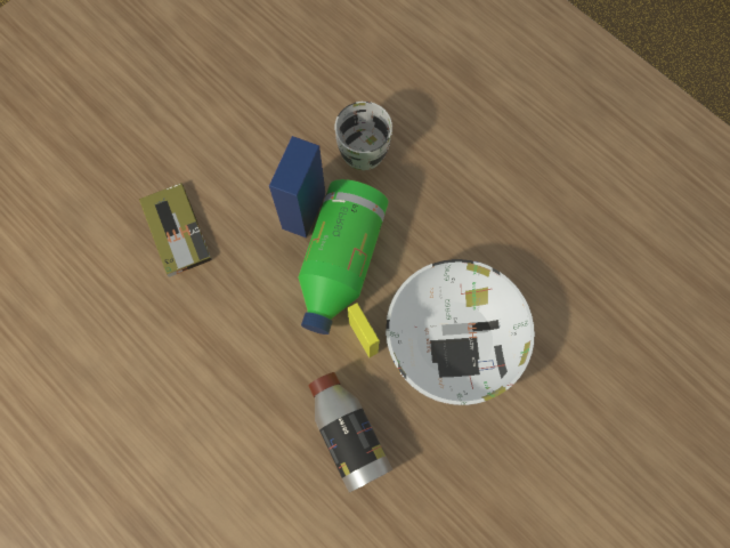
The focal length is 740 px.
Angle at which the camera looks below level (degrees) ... 74°
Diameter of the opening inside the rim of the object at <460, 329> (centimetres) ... 14.1 cm
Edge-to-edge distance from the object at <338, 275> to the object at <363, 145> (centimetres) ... 3.5 cm
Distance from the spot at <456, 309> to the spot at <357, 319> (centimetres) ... 12.6 cm
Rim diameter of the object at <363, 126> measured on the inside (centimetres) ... 5.8 cm
